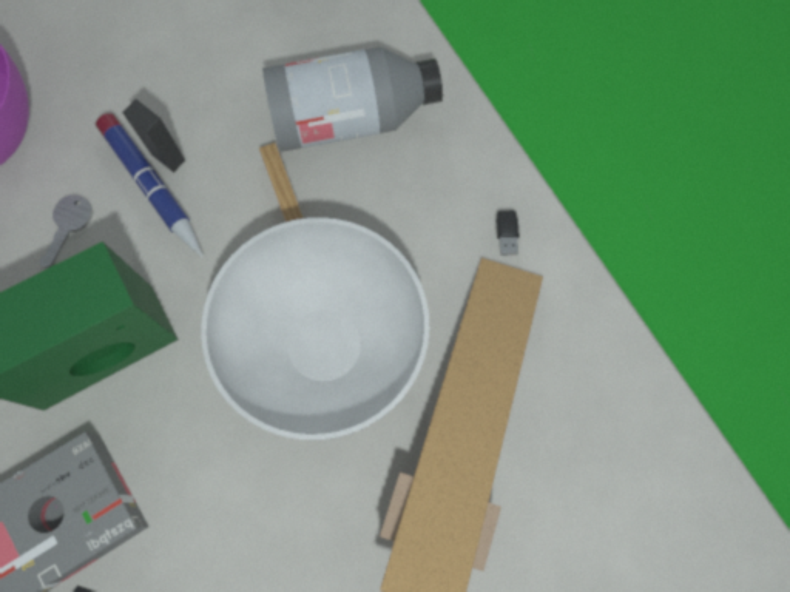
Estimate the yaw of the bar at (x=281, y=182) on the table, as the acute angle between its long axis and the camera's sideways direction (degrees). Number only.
69
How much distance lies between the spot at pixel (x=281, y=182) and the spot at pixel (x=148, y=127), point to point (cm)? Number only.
9.3
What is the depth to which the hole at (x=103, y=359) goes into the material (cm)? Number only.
0.8
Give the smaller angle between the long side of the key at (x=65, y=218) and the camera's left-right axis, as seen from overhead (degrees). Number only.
59
